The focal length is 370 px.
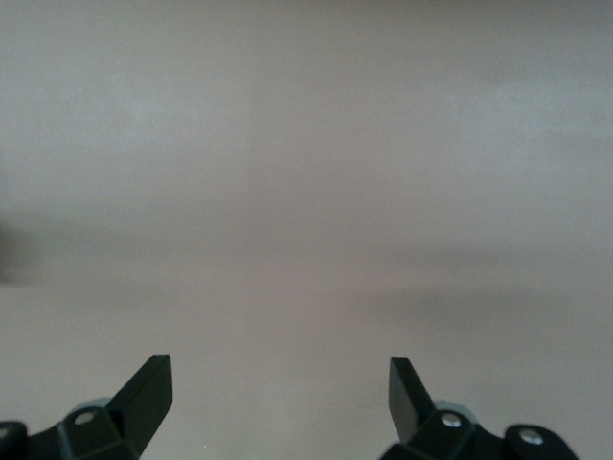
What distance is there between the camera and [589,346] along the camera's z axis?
0.605 m

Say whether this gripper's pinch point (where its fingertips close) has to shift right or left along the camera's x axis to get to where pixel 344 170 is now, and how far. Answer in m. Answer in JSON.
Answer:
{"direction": "right", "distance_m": 0.064}

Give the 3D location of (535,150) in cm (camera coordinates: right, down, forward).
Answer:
(34.0, -12.1, 55.0)

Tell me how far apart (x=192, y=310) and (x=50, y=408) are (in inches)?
12.09

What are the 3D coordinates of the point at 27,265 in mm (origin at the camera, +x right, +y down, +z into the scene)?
(-442, 54, 576)

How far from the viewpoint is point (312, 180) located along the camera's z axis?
1.823ft

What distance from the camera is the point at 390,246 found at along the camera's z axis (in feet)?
1.884

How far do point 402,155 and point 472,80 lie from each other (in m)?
0.146

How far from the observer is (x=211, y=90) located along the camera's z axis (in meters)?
0.532

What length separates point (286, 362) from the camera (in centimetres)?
60.7

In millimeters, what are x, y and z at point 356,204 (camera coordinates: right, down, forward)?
(72, -41, 562)

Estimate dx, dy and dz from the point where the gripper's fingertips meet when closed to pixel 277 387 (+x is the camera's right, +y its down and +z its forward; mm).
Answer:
(-42, 200, 451)

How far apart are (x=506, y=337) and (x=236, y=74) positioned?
1.933 feet

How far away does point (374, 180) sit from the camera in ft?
1.826

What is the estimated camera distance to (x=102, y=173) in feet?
1.810

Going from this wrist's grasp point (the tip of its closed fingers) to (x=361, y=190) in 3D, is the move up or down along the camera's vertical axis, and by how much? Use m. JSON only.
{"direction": "up", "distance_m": 0.122}

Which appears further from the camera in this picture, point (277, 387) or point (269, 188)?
point (277, 387)

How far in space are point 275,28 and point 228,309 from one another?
0.423 m

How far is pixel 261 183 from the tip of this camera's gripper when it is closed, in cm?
41.8

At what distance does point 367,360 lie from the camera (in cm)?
60.7

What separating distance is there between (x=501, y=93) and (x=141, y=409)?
0.593 meters

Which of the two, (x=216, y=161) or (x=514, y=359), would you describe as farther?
(x=514, y=359)

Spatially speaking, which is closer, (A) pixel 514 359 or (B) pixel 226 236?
(B) pixel 226 236

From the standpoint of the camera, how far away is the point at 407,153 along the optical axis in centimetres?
55.0

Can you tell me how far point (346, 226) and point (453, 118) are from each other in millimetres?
223
